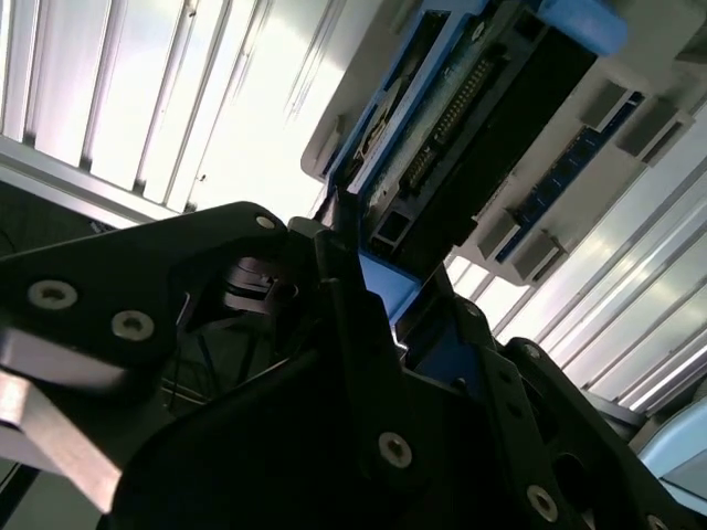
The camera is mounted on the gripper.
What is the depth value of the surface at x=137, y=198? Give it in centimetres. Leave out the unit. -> 33
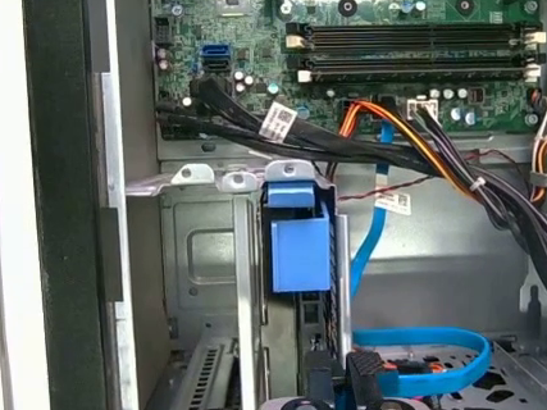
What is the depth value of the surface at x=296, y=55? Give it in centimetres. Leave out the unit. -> 31
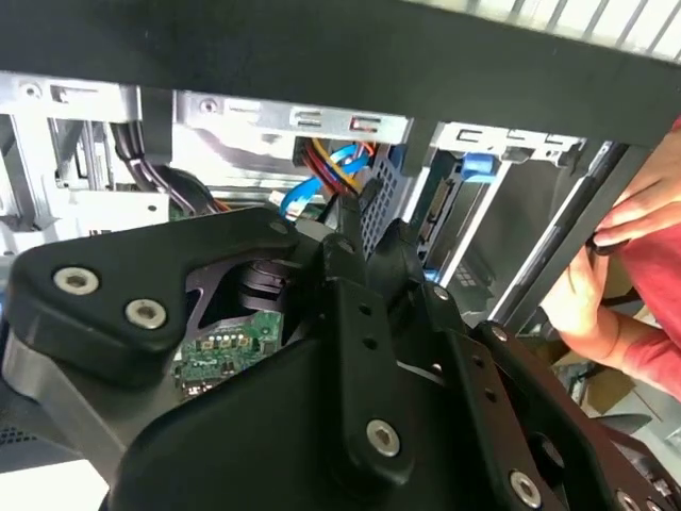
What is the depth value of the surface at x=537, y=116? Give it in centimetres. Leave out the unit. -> 17
